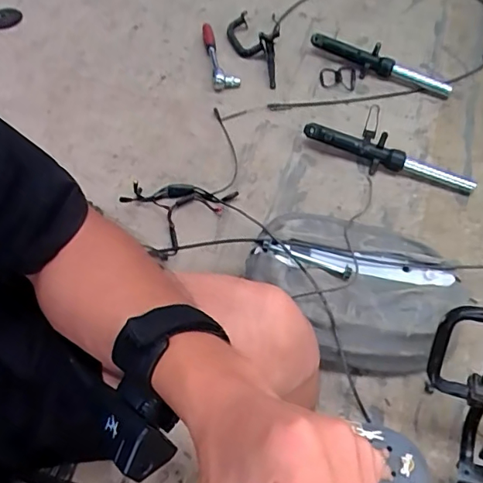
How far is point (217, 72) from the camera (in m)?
1.138
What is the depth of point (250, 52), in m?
1.110
